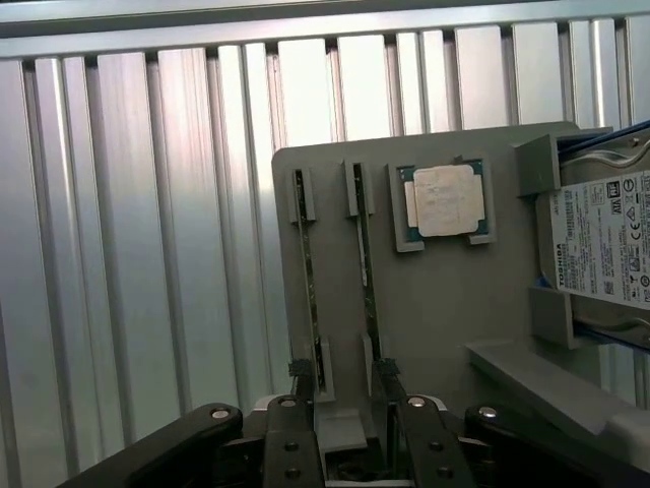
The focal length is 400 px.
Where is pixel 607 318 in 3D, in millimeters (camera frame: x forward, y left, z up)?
(203, -146, -36)

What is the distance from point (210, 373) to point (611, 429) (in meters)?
0.221

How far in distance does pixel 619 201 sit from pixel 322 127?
172mm

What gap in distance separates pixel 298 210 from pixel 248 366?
113 millimetres

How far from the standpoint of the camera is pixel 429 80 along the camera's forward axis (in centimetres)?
26.9

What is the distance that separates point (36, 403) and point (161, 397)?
8.4 cm

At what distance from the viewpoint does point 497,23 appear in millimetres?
270

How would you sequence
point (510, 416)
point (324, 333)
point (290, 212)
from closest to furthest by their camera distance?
1. point (510, 416)
2. point (290, 212)
3. point (324, 333)

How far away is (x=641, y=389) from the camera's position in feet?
0.924

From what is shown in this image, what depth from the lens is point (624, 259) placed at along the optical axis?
0.616 feet

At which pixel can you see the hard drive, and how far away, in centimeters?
(607, 243), 19.7 centimeters

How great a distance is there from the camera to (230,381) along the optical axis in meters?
0.269

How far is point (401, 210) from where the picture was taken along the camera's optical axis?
0.827ft

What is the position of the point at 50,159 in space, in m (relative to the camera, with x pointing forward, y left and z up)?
(0.263, 0.182, 0.060)

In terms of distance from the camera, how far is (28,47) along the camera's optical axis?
0.261 metres

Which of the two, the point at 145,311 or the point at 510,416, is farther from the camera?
the point at 145,311

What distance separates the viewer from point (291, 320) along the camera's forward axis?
0.263 m
